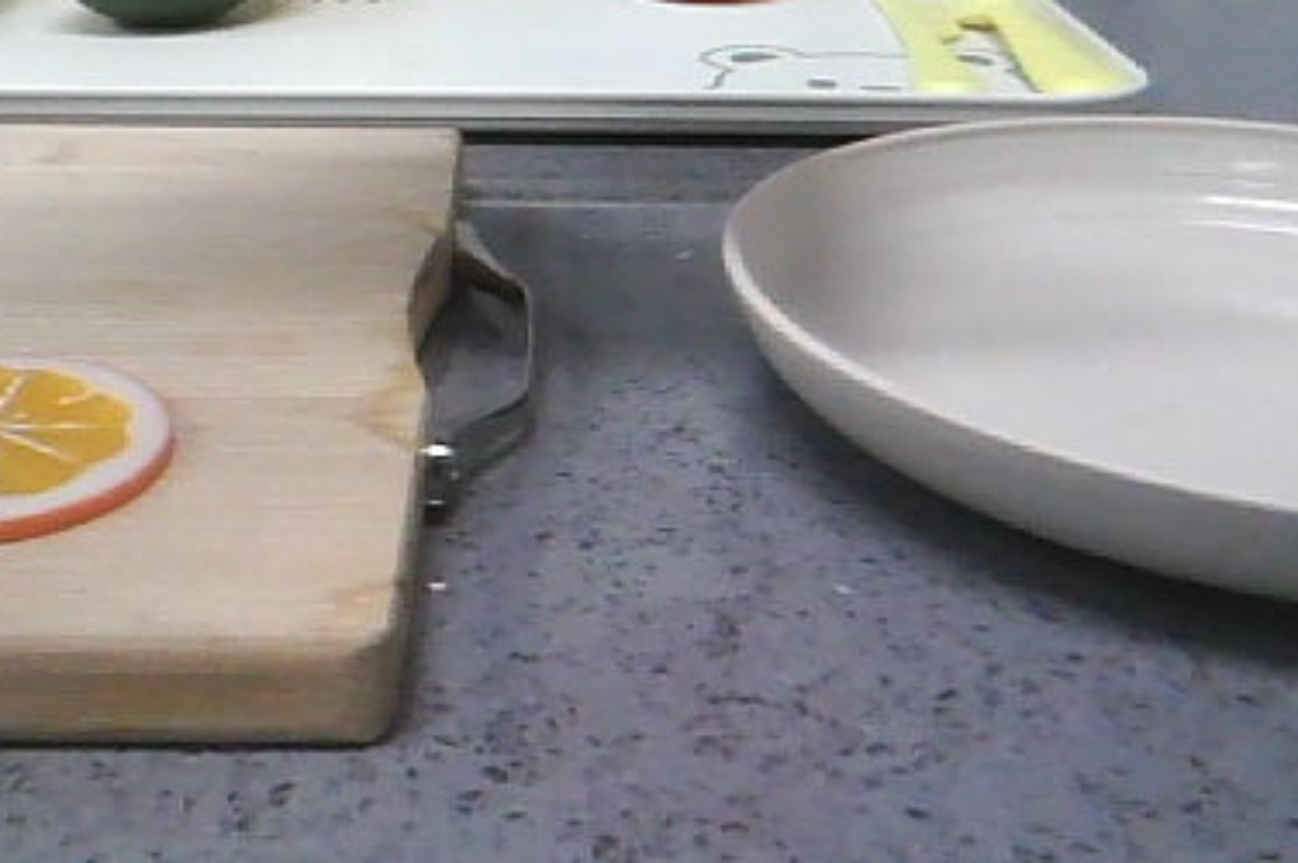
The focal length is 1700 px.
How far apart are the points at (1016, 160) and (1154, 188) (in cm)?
3.3
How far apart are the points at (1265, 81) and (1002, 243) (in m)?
0.52
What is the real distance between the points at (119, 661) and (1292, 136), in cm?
30.1
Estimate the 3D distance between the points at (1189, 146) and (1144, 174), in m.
0.01
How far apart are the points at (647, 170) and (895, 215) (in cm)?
11.4
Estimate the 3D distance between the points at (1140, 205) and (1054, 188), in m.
0.02
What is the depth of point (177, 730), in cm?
22.2
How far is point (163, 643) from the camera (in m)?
0.22
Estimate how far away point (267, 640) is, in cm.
21.9
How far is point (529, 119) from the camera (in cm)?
47.7
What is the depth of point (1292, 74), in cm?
81.6
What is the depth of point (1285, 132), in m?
0.39
